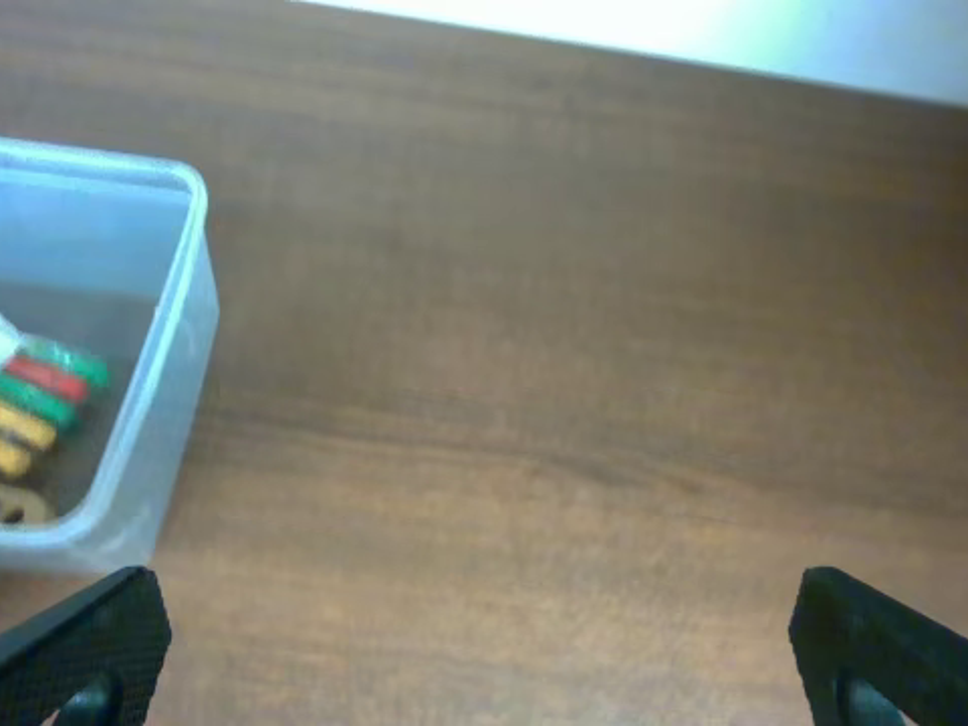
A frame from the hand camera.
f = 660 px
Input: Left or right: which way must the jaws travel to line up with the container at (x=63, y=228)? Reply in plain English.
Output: The container at (x=63, y=228) is positioned to the gripper's left.
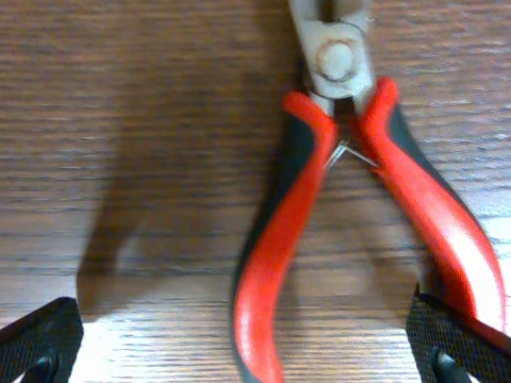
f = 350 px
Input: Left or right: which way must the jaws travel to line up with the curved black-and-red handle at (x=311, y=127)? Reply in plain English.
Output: The curved black-and-red handle at (x=311, y=127) is positioned to the gripper's right.
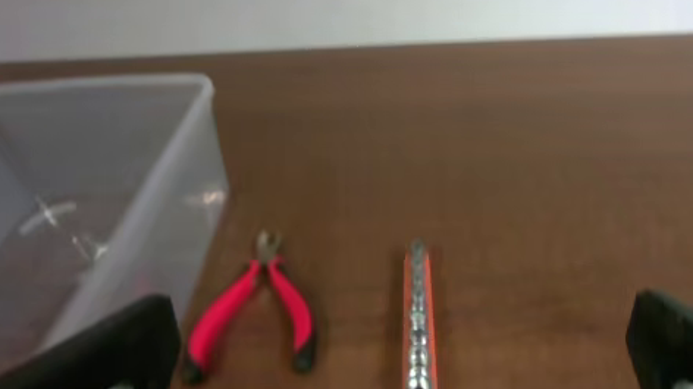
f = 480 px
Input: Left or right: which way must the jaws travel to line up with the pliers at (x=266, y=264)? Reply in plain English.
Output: The pliers at (x=266, y=264) is positioned to the gripper's left.
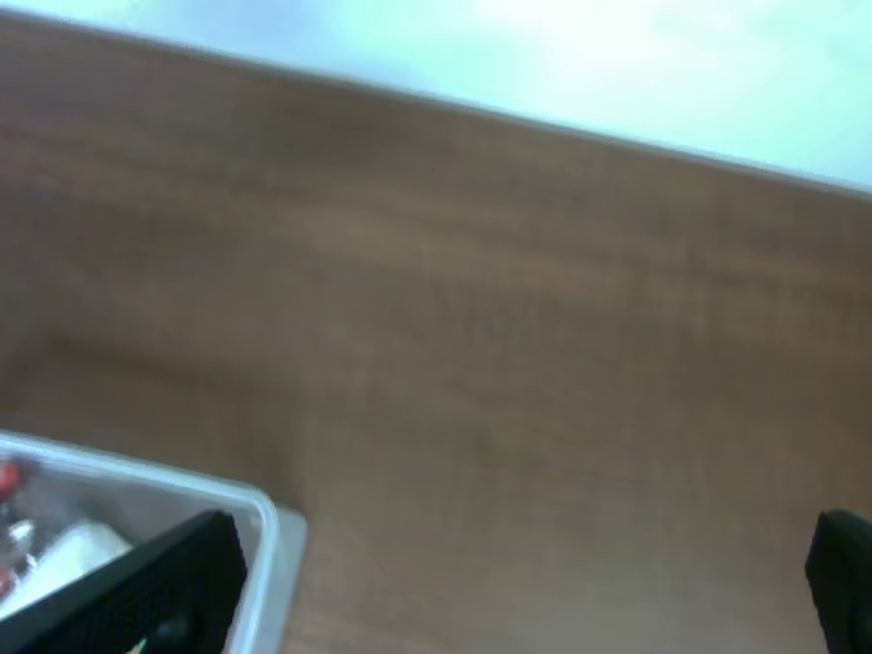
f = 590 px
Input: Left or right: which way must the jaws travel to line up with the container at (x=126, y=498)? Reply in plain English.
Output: The container at (x=126, y=498) is positioned to the gripper's left.
